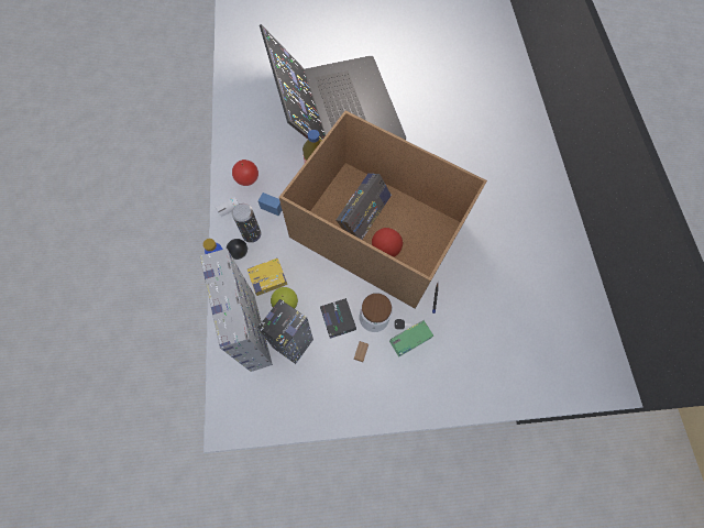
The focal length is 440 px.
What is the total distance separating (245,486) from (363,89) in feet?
5.121

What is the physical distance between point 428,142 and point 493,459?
4.302ft

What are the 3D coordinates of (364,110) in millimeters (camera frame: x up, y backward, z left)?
(484, -1395, -40)

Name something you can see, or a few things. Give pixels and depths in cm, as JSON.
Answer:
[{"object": "box", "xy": [338, 318], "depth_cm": 112.7}, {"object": "block", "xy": [270, 204], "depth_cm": 122.6}]

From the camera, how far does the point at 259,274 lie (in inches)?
45.87

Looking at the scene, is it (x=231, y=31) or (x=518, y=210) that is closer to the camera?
(x=518, y=210)

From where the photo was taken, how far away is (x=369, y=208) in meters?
1.205

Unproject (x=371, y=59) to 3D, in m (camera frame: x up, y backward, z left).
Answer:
(0.681, -1.475, -0.064)

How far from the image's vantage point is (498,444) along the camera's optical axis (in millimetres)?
1842

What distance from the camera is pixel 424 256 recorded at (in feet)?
4.005

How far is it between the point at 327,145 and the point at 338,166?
0.164m

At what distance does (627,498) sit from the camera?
5.829 ft

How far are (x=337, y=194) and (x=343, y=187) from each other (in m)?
0.030

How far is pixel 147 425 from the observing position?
72.56 inches

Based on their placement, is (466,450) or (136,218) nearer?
(466,450)

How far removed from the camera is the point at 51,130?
2.389 meters

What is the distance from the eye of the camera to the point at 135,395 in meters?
1.886
